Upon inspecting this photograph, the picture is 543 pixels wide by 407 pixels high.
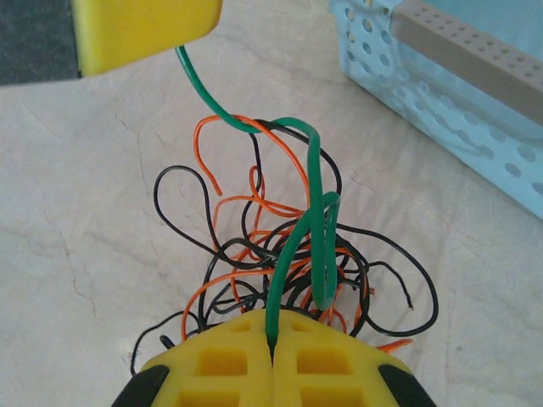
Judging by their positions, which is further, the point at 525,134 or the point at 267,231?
the point at 267,231

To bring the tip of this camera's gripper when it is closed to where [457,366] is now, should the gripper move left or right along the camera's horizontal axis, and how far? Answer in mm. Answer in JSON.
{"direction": "right", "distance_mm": 87}

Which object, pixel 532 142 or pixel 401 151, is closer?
pixel 532 142

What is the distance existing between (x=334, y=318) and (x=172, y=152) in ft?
0.531

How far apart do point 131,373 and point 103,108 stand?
0.214 meters

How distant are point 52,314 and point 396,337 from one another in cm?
20.4

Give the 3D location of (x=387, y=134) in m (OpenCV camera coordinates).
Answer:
(0.078, -0.046, 0.215)

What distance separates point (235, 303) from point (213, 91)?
168 millimetres

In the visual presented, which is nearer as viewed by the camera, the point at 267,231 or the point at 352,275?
the point at 352,275

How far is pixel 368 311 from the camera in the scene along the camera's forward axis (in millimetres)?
171

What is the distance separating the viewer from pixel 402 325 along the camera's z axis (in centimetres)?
16.5

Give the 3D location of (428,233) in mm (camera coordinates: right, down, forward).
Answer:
(89, 16, 182)

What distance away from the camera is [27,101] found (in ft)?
1.027

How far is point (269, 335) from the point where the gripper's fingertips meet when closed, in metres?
0.018

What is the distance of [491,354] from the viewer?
0.499ft

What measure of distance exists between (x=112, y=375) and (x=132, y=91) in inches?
8.73

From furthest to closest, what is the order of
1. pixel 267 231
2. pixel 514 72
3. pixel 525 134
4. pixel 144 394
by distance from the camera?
pixel 267 231, pixel 525 134, pixel 514 72, pixel 144 394

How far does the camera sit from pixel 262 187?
0.704 feet

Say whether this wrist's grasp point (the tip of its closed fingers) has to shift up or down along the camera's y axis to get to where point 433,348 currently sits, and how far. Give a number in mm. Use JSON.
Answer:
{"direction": "down", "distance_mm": 34}

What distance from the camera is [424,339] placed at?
16.0 cm

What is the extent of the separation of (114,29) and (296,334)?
81 mm

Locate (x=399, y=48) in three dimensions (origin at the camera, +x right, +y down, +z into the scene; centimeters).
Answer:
(6.8, -8.1, 17.1)

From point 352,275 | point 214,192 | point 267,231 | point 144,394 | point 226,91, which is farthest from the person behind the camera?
point 226,91

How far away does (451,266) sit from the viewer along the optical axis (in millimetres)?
172

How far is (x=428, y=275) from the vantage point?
173 millimetres

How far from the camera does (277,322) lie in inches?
3.09

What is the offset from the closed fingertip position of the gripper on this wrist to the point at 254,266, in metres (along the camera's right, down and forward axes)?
(-0.009, -0.001, 0.091)
